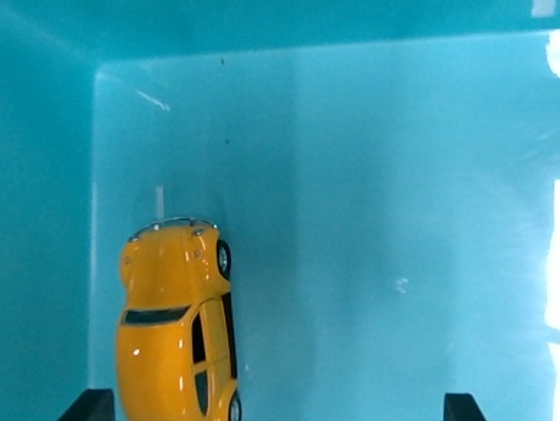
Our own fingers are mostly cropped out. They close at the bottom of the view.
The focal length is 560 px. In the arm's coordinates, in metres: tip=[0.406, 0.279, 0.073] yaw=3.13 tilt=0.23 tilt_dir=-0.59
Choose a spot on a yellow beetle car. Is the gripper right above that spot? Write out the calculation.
Yellow beetle car: pixel (175, 334)
Spot straight below the gripper: (327, 342)
Error right in the picture ≈ -0.052 m
Error up in the picture ≈ 0.010 m
Picture right, in the arm's axes = (cos(yaw), sin(yaw)) = (cos(3.13), sin(3.13)) = (-1.000, 0.012)
Picture up, in the arm's axes = (-sin(yaw), cos(yaw)) = (-0.012, -1.000)
Move = error right × picture right + error up × picture up = -0.052 × (-1.000, 0.012) + 0.010 × (-0.012, -1.000) = (0.052, -0.011) m
Goal = tip + move = (0.406, 0.279) + (0.052, -0.011) = (0.458, 0.268) m
Distance to move = √(0.052² + (-0.011)²) = 0.053 m
Lined up (within 0.02 m)? 0.053 ≥ 0.02, so no
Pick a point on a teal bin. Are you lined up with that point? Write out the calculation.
Teal bin: pixel (460, 108)
Spot straight below the gripper: (327, 342)
Error right in the picture ≈ 0.059 m
Error up in the picture ≈ 0.100 m
Picture right, in the arm's axes = (cos(yaw), sin(yaw)) = (cos(3.13), sin(3.13)) = (-1.000, 0.012)
Picture up, in the arm's axes = (-sin(yaw), cos(yaw)) = (-0.012, -1.000)
Move = error right × picture right + error up × picture up = 0.059 × (-1.000, 0.012) + 0.100 × (-0.012, -1.000) = (-0.060, -0.099) m
Goal = tip + move = (0.406, 0.279) + (-0.060, -0.099) = (0.346, 0.180) m
Distance to move = √((-0.060)² + (-0.099)²) = 0.116 m
Lined up (within 0.02 m)? 0.116 ≥ 0.02, so no
